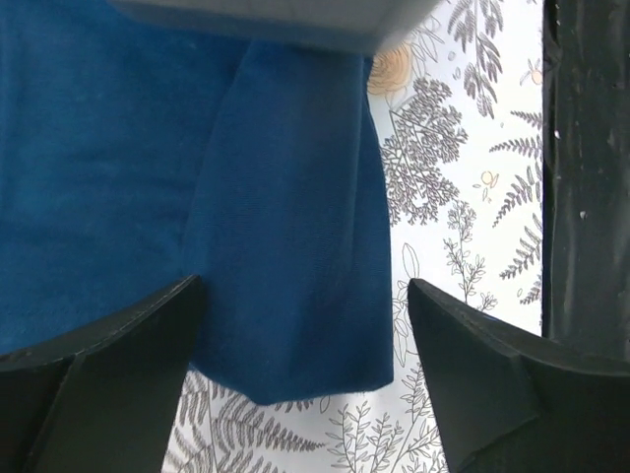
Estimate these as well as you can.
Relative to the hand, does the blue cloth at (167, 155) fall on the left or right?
left
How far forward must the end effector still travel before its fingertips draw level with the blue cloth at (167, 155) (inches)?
2.3
